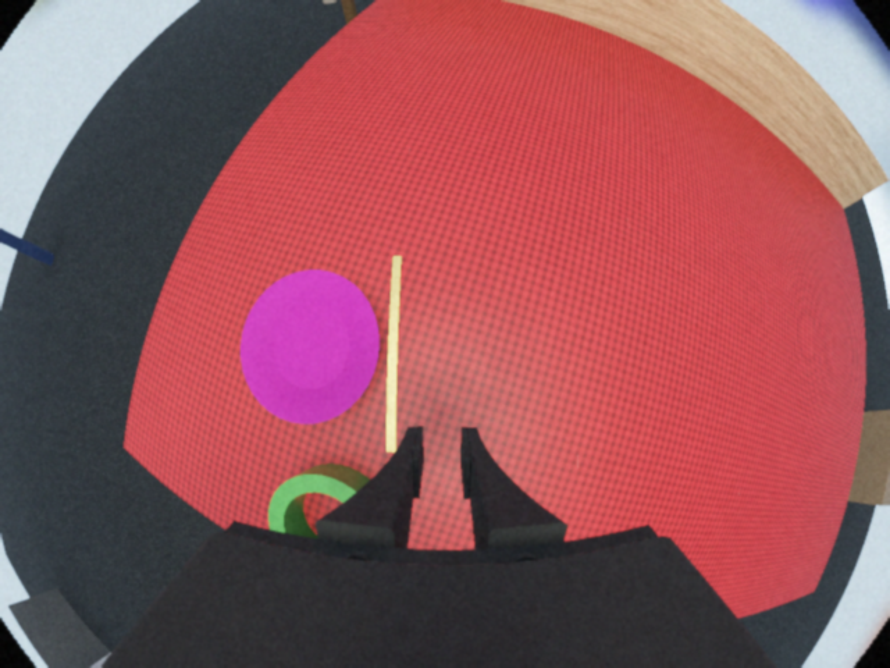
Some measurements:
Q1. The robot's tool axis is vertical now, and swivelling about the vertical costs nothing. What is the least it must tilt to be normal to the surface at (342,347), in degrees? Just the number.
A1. 2

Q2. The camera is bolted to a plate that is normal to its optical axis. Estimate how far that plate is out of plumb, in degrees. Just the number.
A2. 80

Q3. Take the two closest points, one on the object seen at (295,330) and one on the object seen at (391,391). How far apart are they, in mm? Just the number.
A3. 16

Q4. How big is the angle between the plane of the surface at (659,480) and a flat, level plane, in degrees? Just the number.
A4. 0

